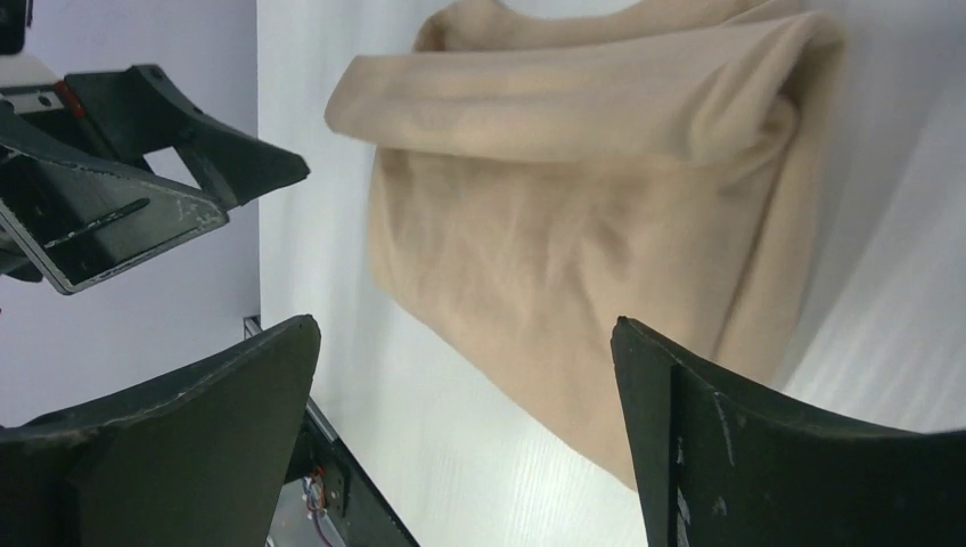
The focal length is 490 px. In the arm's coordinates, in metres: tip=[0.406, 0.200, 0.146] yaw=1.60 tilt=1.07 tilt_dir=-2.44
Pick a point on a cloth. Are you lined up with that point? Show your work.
Cloth: pixel (682, 136)
Spot straight below the gripper: (630, 293)
Gap right in the picture: about 0.044 m
Gap up in the picture: about 0.057 m
Picture right, in the arm's axes = (cos(yaw), sin(yaw)) = (cos(1.60), sin(1.60)) = (-0.029, 1.000)
Picture up, in the arm's axes = (-sin(yaw), cos(yaw)) = (-1.000, -0.029)
Move = gap right * picture right + gap up * picture up = 0.044 * (-0.029, 1.000) + 0.057 * (-1.000, -0.029) = (-0.058, 0.042) m
New position = tip + move = (0.406, 0.200) + (-0.058, 0.042) = (0.348, 0.242) m
Distance to move = sqrt((-0.058)^2 + 0.042^2) = 0.072 m
Lined up (within 0.02 m)? 0.072 >= 0.02, so no
